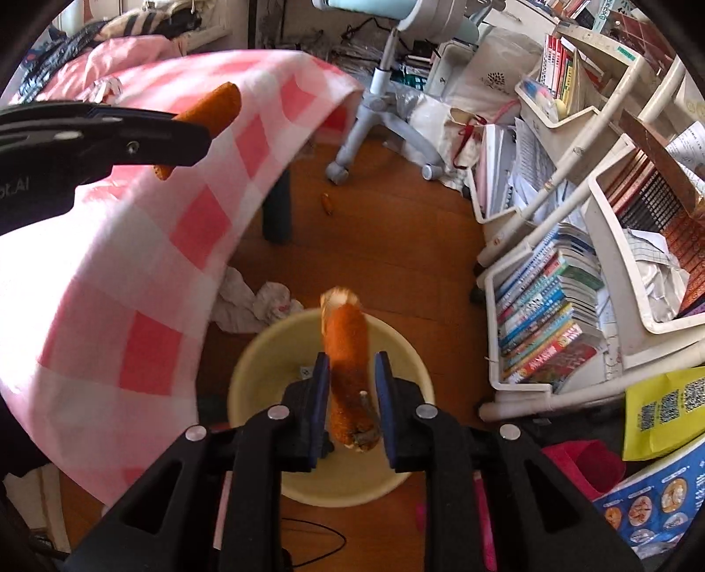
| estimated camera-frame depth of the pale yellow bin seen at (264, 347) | 274 mm |
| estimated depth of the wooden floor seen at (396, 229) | 697 mm |
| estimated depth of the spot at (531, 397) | 366 mm |
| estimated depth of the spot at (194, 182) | 162 mm |
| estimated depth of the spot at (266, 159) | 261 mm |
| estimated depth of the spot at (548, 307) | 417 mm |
